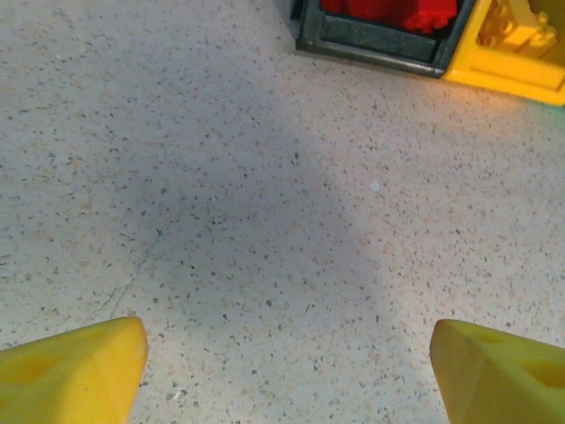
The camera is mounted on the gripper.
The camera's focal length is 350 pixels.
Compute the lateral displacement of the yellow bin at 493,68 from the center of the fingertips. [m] right by 0.16
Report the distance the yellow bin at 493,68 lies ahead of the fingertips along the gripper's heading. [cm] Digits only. 23
